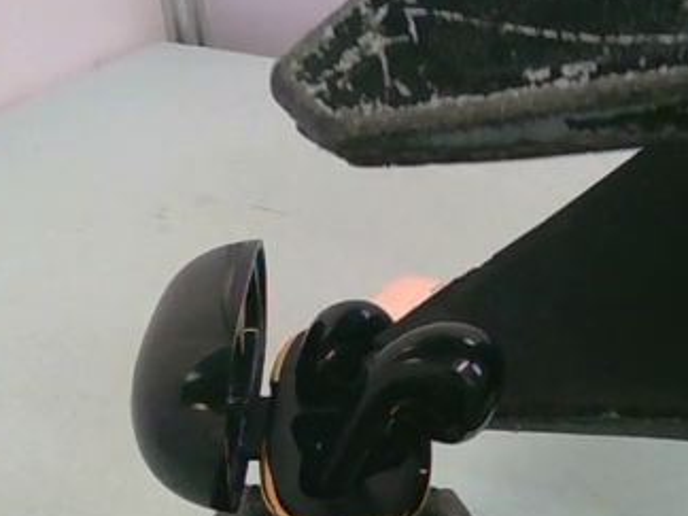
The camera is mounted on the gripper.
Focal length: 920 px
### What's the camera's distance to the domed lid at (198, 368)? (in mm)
110 mm

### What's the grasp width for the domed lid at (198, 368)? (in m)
0.015 m

